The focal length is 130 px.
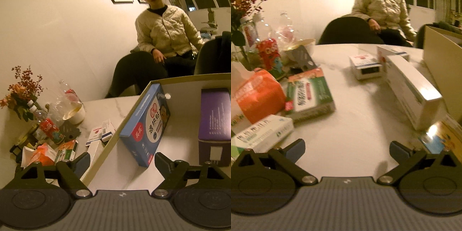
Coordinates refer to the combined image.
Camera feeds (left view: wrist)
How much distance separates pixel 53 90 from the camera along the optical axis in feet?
2.53

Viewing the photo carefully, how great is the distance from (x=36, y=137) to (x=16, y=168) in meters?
0.22

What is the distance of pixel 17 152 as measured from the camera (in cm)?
59.2

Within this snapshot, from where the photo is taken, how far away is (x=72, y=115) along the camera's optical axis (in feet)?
2.08

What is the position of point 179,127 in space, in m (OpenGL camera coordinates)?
(0.163, -0.028, -0.309)

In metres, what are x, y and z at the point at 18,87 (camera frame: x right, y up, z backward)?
(-0.458, 0.137, -0.494)

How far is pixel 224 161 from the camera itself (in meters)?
0.17

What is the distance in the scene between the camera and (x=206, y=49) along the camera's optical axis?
50.2 cm

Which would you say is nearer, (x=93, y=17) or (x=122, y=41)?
(x=93, y=17)

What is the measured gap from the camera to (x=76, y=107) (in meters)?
0.67

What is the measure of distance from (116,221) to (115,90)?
1.01 metres

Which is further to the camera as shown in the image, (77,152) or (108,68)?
(108,68)

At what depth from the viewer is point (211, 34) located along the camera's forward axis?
2298 mm

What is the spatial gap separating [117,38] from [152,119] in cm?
117.1

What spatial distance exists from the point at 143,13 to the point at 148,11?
48 millimetres

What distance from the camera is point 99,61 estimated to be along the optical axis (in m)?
1.03

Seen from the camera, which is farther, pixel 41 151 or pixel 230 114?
pixel 41 151

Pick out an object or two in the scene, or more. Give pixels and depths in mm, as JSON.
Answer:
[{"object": "purple box", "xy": [216, 114], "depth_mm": 183}, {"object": "light jacket", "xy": [167, 30], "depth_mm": 765}, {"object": "blue box", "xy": [146, 128], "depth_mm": 258}, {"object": "cardboard box", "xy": [202, 77], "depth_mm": 239}]
